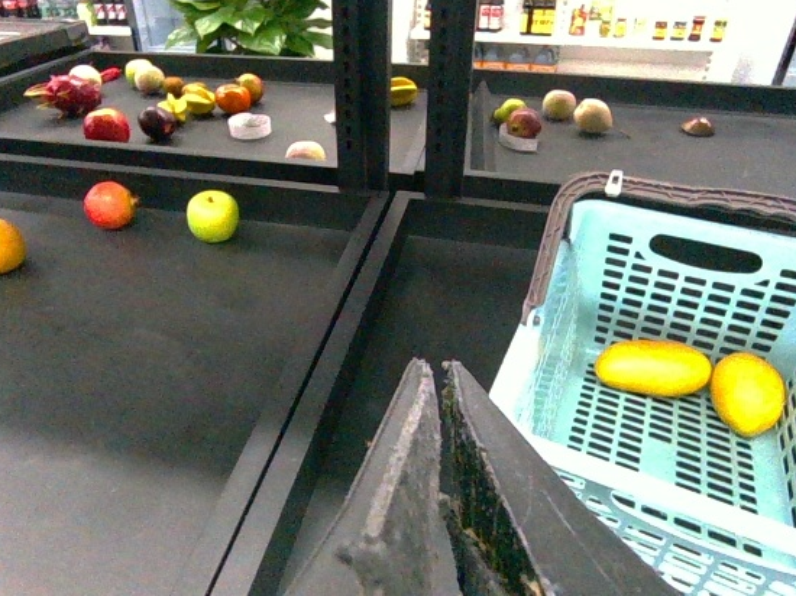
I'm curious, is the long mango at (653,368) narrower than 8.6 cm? yes
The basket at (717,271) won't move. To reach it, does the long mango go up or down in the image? up
